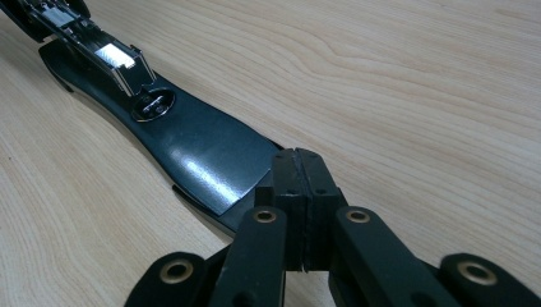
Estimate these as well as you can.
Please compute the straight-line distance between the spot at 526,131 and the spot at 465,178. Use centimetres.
4.8 centimetres
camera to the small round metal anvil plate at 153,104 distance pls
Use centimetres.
16.2 centimetres
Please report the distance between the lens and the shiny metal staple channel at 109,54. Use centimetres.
14.5 centimetres
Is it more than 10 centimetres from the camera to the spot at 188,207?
yes
